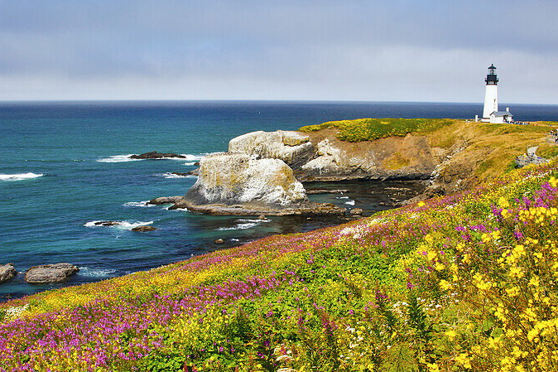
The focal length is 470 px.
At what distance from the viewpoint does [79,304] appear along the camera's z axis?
17356 mm

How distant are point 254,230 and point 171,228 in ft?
28.1

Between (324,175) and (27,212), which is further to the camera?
(324,175)

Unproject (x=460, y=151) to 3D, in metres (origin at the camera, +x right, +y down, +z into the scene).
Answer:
(25.47, -4.77, 65.94)

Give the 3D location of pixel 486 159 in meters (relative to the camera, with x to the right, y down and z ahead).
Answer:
(24.00, -2.98, 54.37)

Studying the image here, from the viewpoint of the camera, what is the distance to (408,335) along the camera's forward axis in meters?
6.78

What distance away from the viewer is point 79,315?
14.5 meters

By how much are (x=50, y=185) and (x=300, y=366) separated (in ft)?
231

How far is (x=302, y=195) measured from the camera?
179 feet

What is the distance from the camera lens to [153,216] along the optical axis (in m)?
52.2

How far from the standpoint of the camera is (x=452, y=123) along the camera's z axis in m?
79.0

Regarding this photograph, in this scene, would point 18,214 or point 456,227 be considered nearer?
point 456,227

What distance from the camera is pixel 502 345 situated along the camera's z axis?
17.0 feet

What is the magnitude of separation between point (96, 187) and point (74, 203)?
955 cm

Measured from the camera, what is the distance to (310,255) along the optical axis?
1432 centimetres

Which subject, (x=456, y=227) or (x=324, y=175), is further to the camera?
(x=324, y=175)

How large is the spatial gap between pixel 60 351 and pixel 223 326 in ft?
13.9

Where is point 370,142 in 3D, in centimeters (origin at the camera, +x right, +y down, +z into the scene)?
(1458, -687, 7521)

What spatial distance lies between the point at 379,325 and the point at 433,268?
88.1 inches

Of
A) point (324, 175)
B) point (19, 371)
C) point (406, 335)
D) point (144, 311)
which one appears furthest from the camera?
point (324, 175)

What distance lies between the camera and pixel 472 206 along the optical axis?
45.0 feet

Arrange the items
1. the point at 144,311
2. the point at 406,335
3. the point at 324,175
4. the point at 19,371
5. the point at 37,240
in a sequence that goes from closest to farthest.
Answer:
the point at 406,335 < the point at 19,371 < the point at 144,311 < the point at 37,240 < the point at 324,175

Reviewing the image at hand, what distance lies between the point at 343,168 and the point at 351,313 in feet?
211
